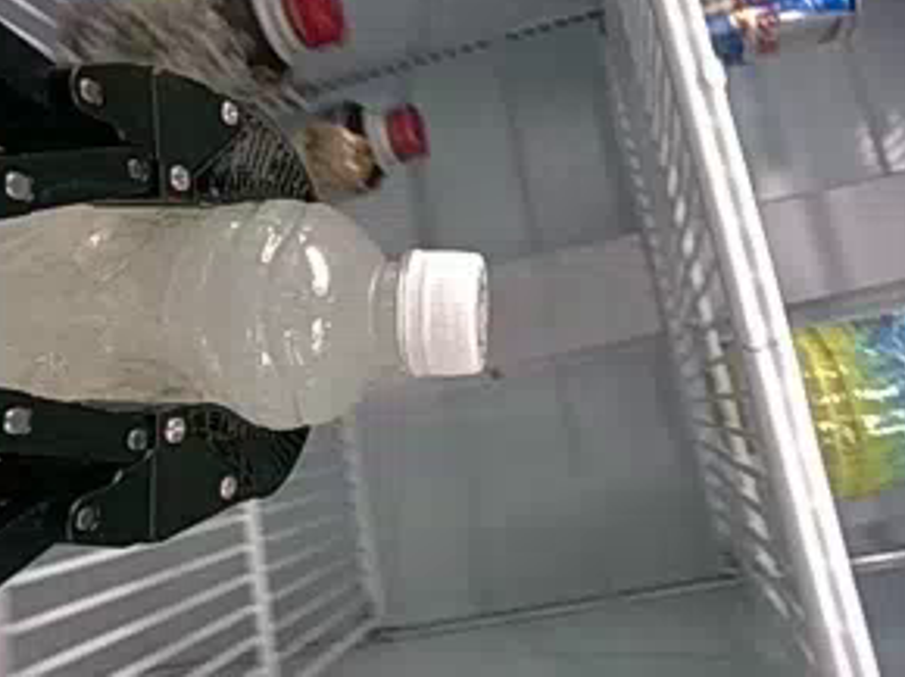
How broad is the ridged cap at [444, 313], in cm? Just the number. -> 2.2
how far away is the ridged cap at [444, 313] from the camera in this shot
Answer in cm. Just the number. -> 15.5
